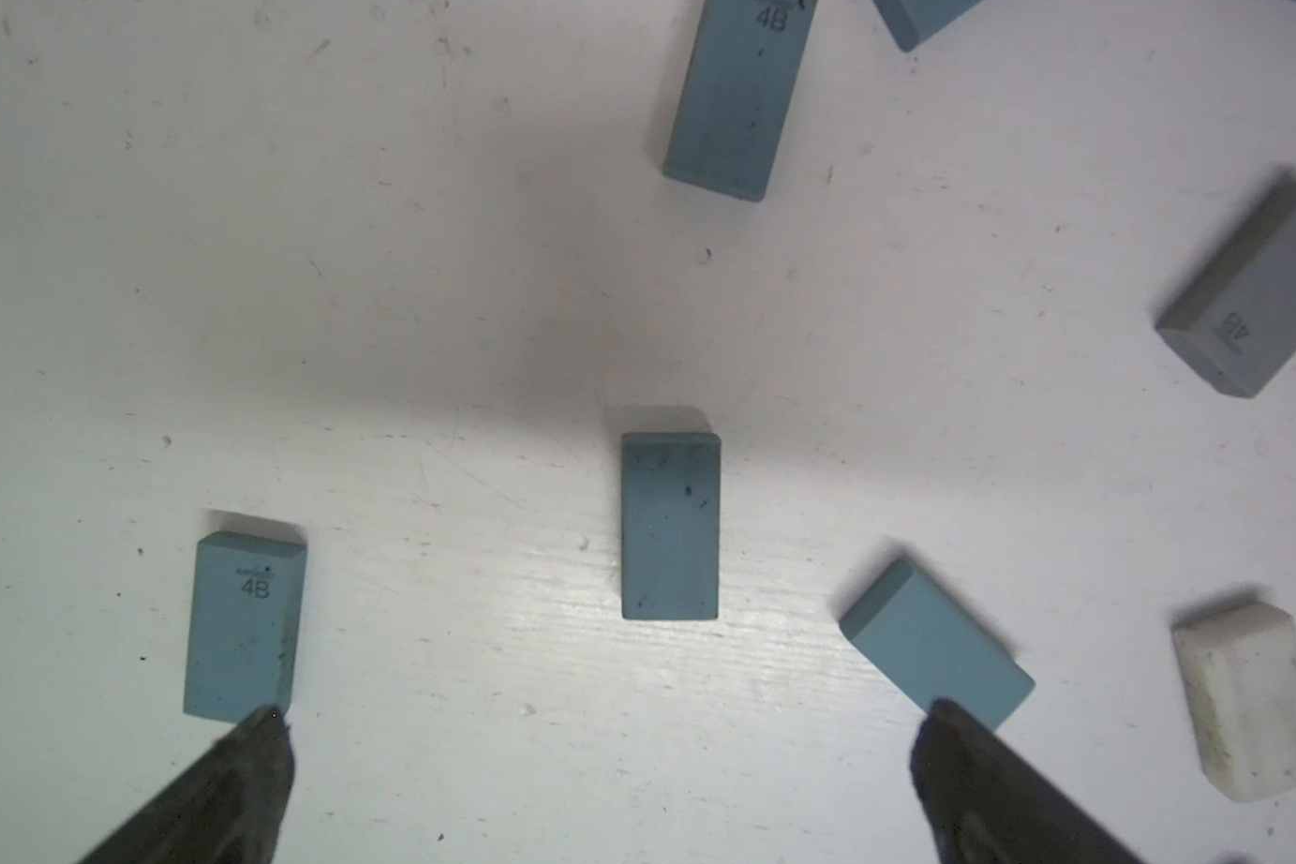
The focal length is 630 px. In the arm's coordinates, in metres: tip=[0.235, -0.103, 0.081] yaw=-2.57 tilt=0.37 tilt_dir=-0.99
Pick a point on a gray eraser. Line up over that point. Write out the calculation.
Gray eraser: at (1270, 287)
Spot straight below the gripper: (608, 553)
Offset right in the picture: about 0.157 m
Offset up in the picture: about 0.065 m
Picture right, in the arm's axes = (cos(yaw), sin(yaw)) = (cos(-2.57), sin(-2.57)) = (-0.841, -0.541)
Picture up, in the arm's axes = (-sin(yaw), cos(yaw)) = (0.541, -0.841)
Move = offset right * picture right + offset up * picture up = 0.157 * (-0.841, -0.541) + 0.065 * (0.541, -0.841) = (-0.097, -0.140) m
New position = tip + move = (0.235, -0.103) + (-0.097, -0.140) = (0.138, -0.243) m
Distance to move = sqrt((-0.097)^2 + (-0.140)^2) = 0.170 m
Lined up to begin with (within 0.02 m)? 0.170 >= 0.02, so no
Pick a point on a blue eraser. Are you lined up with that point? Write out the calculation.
Blue eraser: at (740, 81)
Spot straight below the gripper: (608, 553)
Offset right in the picture: about 0.030 m
Offset up in the picture: about 0.109 m
Picture right, in the arm's axes = (cos(yaw), sin(yaw)) = (cos(-2.57), sin(-2.57)) = (-0.841, -0.541)
Picture up, in the arm's axes = (-sin(yaw), cos(yaw)) = (0.541, -0.841)
Move = offset right * picture right + offset up * picture up = 0.030 * (-0.841, -0.541) + 0.109 * (0.541, -0.841) = (0.034, -0.108) m
New position = tip + move = (0.235, -0.103) + (0.034, -0.108) = (0.269, -0.211) m
Distance to move = sqrt(0.034^2 + (-0.108)^2) = 0.113 m
Lined up (within 0.02 m)? 0.113 >= 0.02, so no
